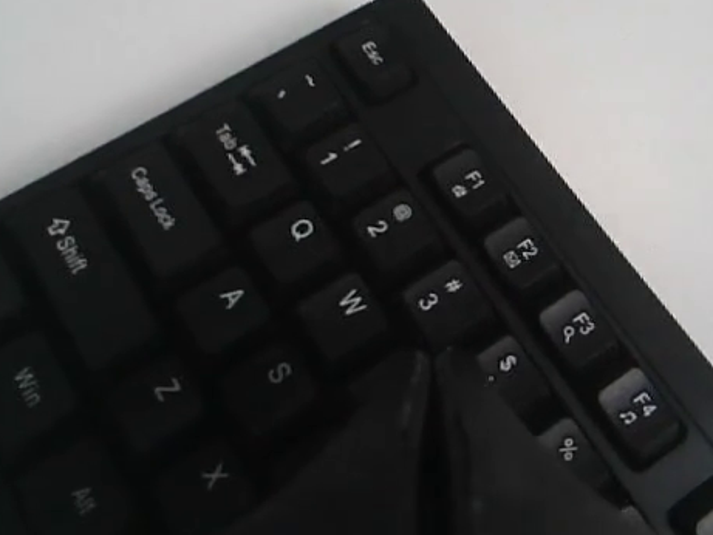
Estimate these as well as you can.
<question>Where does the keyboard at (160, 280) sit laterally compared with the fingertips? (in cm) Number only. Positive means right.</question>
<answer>-5.3</answer>
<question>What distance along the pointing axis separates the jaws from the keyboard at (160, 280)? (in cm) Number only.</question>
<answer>4.0</answer>
